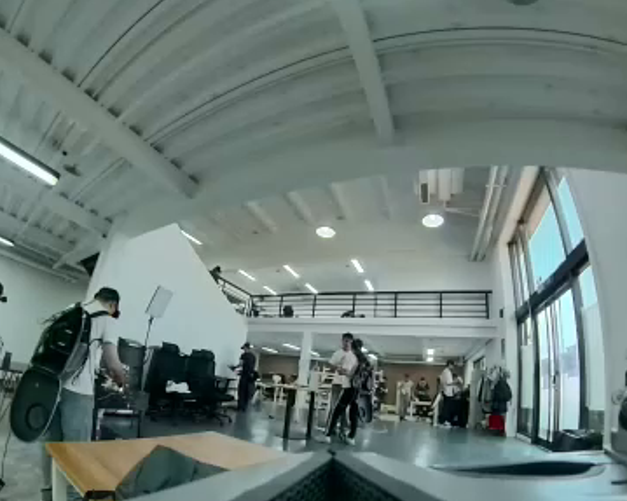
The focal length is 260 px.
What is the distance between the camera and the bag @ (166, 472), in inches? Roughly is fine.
22 inches.
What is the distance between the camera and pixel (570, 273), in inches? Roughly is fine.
108 inches.
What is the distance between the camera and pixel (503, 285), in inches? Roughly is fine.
202 inches.
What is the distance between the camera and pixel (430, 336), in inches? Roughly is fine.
221 inches.
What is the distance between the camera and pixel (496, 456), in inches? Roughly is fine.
92 inches.
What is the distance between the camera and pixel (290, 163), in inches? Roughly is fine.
87 inches.
